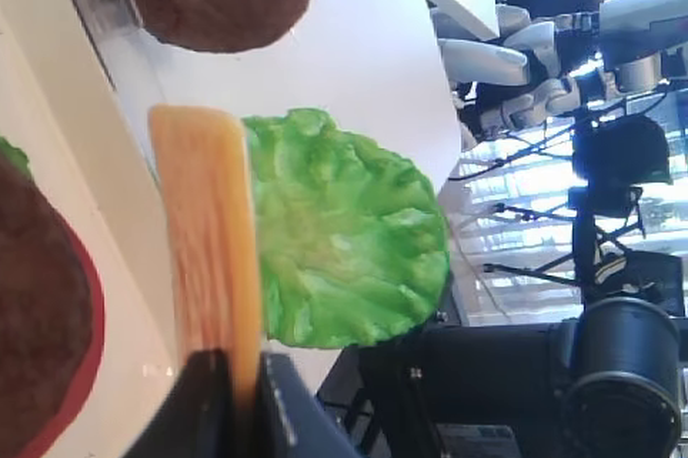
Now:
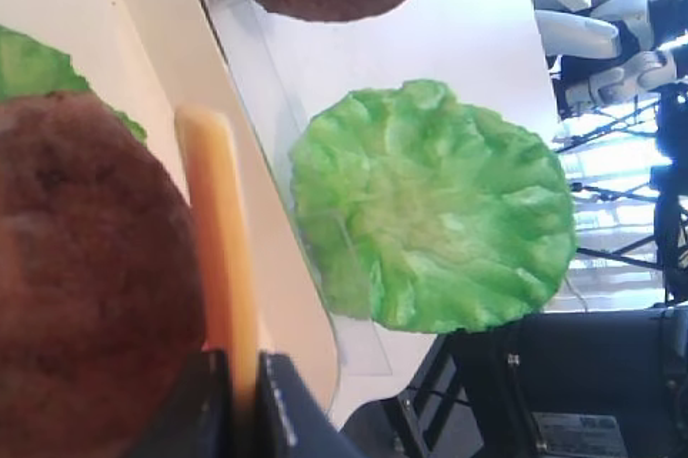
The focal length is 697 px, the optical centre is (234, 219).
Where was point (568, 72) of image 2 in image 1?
[483, 98]
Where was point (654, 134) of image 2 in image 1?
[570, 157]
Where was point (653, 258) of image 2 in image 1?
[572, 276]
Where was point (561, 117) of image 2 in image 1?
[476, 141]
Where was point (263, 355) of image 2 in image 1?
on the gripper
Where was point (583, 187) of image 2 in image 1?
[505, 208]
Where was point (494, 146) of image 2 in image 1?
[373, 170]
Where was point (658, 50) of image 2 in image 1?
[564, 78]
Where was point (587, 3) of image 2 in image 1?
[496, 33]
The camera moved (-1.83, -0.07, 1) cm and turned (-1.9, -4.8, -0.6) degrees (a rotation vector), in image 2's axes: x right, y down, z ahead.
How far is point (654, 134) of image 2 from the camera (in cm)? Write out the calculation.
In image 1: (570, 157)
Lens distortion: small
With the camera's turn undone = (570, 157) rotated by (1.9, 4.8, 0.6) degrees = (647, 134)
Parallax in x = 647 - 654 = -7 px, too small to triangulate
Depth by eye ≈ 323.3 cm
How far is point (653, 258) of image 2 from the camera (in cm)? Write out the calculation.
In image 1: (572, 276)
Lens distortion: small
With the camera's turn undone = (572, 276) rotated by (1.9, 4.8, 0.6) degrees = (646, 259)
Parallax in x = 646 - 653 = -7 px, too small to triangulate
Depth by eye ≈ 317.2 cm
